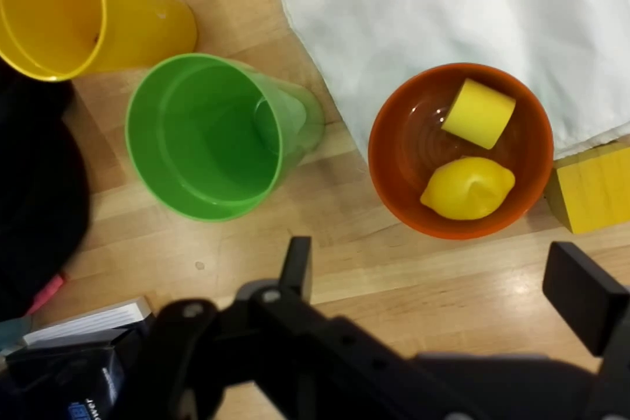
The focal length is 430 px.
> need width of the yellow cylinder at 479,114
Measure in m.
0.037m.
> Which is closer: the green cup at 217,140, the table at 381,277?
The green cup.
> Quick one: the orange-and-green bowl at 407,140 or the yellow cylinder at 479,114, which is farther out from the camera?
The orange-and-green bowl.
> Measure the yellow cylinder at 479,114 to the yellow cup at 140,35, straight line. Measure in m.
0.225m.
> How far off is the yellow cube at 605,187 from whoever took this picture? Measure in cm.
29.1cm.
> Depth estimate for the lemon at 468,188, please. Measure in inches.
11.2in.
